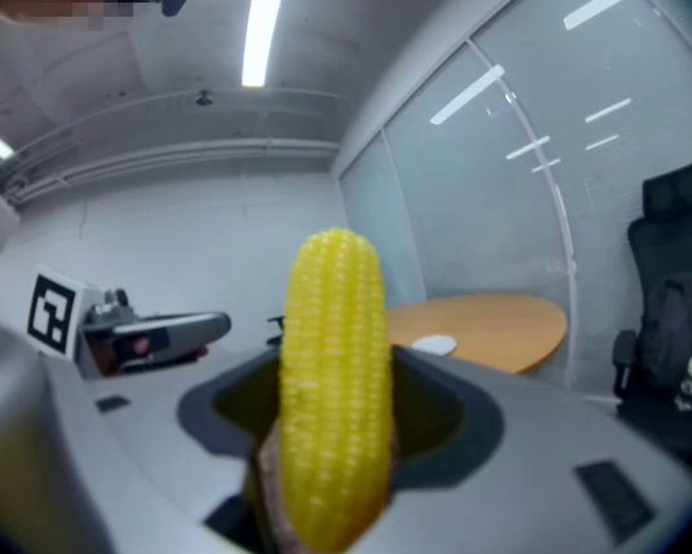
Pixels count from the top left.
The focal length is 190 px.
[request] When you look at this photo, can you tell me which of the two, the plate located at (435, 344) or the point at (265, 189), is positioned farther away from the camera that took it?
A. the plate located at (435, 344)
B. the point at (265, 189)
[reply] B. the point at (265, 189)
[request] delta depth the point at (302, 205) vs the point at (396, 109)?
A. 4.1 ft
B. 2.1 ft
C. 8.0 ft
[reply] A. 4.1 ft
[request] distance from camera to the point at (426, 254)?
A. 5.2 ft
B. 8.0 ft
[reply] A. 5.2 ft
